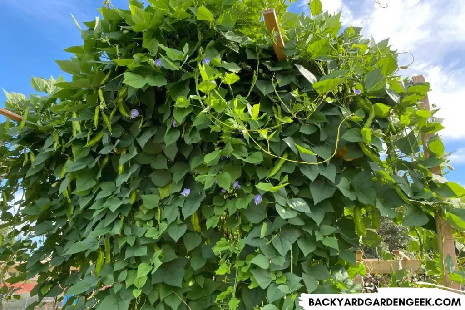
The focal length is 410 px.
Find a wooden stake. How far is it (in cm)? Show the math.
Position in the image: (440, 222)
Opposite edges: (418, 75), (453, 291)
Size in pixels = sqrt((453 - 418)^2 + (291 - 75)^2) = 219 px
Real size ≈ 128.4 cm
Distance from the camera = focal length * real size / size in pixels = 410 * 128.4 / 219 = 240.4 cm
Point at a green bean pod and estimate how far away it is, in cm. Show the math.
Position in the image: (359, 221)
Opposite edges: (355, 205), (361, 235)
Size in pixels = sqrt((361 - 355)^2 + (235 - 205)^2) = 31 px
Real size ≈ 17.3 cm
Distance from the camera = focal length * real size / size in pixels = 410 * 17.3 / 31 = 228.8 cm
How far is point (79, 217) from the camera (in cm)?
289.2
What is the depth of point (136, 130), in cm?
260.1
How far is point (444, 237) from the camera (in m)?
2.412
